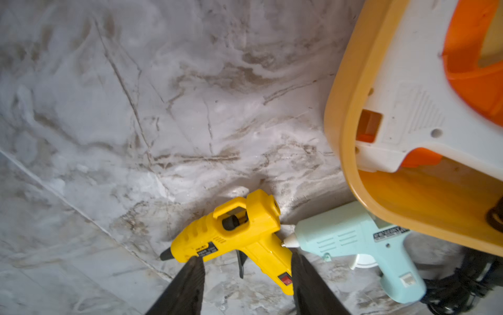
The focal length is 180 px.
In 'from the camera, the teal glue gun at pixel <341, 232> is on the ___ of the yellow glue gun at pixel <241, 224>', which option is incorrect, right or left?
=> left
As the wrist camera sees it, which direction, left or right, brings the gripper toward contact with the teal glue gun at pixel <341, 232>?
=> right
